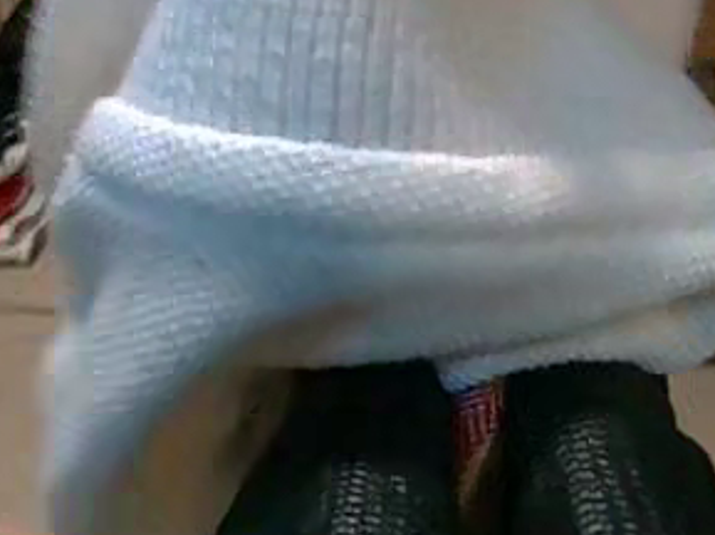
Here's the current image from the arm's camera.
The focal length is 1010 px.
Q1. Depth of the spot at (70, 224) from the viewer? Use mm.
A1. 71 mm

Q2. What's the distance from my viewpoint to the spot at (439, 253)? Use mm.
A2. 65 mm

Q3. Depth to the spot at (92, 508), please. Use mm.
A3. 81 mm

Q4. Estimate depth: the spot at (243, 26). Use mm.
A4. 65 mm

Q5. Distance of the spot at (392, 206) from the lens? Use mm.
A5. 63 mm

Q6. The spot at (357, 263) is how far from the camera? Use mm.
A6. 64 mm

